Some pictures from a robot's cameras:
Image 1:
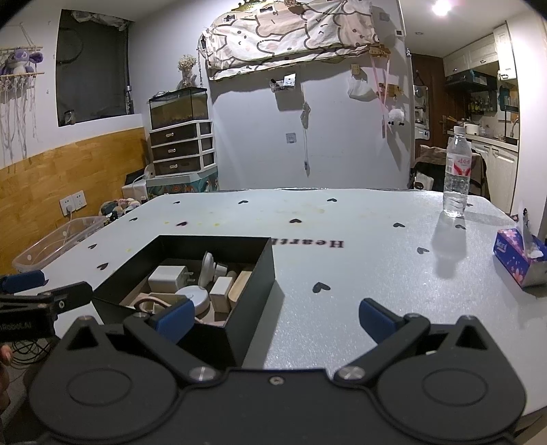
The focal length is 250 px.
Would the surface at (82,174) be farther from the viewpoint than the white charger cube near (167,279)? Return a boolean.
true
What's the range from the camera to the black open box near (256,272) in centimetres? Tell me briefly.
Looks like 28.8 cm.
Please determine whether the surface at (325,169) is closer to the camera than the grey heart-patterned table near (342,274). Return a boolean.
false
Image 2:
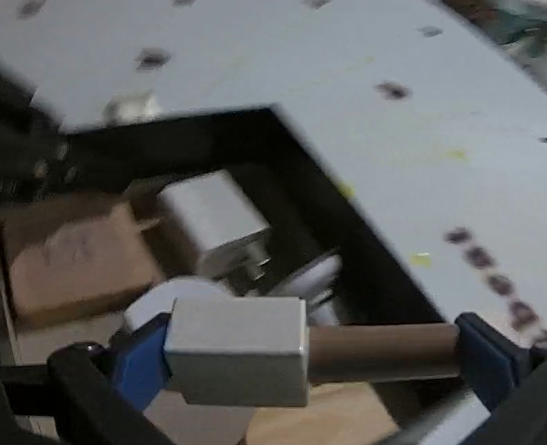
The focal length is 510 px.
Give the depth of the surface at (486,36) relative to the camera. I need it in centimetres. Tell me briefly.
Roughly 104.0 cm.
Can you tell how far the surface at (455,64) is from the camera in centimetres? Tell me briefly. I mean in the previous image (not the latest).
Looks like 196.8 cm.
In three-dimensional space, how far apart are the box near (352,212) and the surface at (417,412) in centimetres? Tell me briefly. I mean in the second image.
Straight line: 10.3 cm.
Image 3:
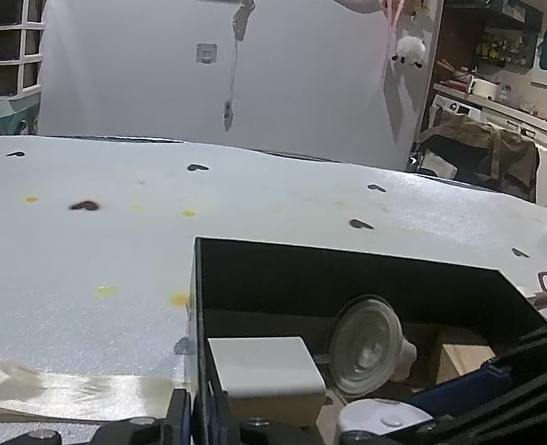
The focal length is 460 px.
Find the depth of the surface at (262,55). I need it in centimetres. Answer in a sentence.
The surface at (262,55) sits about 125.7 cm away.
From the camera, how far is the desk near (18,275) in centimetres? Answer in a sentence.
It's 29.3 cm away.
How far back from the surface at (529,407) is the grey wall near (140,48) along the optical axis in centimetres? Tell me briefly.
By about 108.7 cm.
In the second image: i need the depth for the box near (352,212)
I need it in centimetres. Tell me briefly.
25.3 cm from the camera.
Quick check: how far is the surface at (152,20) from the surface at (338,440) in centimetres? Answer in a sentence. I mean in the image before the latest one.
It comes to 45.0 cm.
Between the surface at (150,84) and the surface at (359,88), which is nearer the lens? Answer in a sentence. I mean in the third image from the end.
I'd say the surface at (359,88).
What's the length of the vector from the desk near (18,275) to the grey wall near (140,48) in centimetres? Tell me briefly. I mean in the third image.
About 106.9 cm apart.
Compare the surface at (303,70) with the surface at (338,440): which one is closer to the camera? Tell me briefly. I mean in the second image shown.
The surface at (338,440), I think.
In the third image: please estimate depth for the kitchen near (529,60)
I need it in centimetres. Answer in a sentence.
I'd estimate 277.0 cm.
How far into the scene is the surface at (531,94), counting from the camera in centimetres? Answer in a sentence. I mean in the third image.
The depth is 278.6 cm.
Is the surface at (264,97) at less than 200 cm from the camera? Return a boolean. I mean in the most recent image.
true
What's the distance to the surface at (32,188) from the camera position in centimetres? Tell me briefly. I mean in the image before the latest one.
About 20.8 cm from the camera.
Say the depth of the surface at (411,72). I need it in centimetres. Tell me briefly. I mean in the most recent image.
130.9 cm or so.
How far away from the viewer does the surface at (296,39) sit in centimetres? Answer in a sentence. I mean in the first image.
Its depth is about 103.5 cm.
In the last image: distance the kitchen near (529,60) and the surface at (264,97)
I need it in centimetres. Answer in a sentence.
My estimate is 251.7 cm.
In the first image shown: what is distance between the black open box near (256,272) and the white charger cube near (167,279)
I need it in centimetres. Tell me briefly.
roughly 14.9 cm
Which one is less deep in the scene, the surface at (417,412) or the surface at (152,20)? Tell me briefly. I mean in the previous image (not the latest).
The surface at (417,412).
